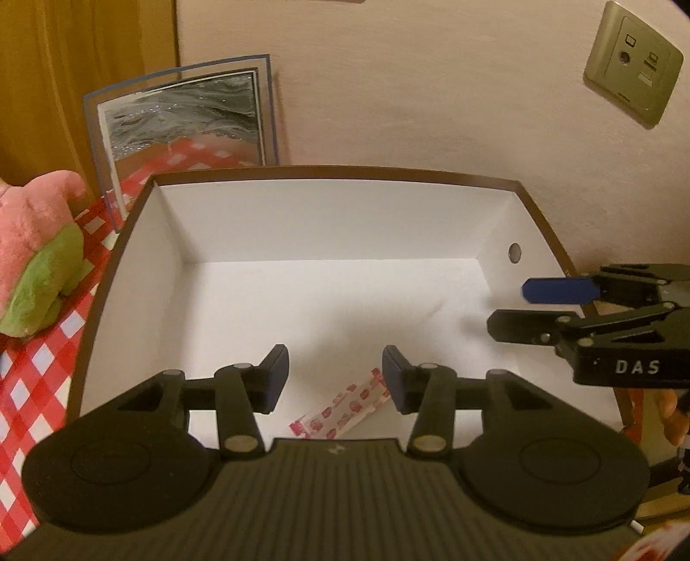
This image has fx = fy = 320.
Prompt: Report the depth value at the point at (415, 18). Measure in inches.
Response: 8.7 inches

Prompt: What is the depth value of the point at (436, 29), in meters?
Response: 0.220 meters

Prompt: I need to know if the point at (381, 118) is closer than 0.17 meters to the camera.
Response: nope

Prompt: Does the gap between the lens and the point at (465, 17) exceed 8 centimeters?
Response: yep

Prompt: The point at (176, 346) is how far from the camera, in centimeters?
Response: 25.2 centimeters

